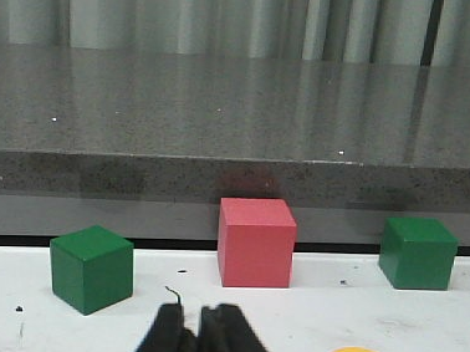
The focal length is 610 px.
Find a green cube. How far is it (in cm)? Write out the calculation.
Pixel: (90, 259)
Edges: (90, 228), (95, 310)
Apparent size = √((95 - 90)² + (310 - 228)²) = 82 px
Actual size ≈ 6.8 cm
Distance = focal length × actual size / apparent size = 610 × 6.8 / 82 = 50.6 cm
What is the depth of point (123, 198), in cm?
57.4
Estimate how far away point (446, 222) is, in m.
0.601
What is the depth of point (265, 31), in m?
1.144
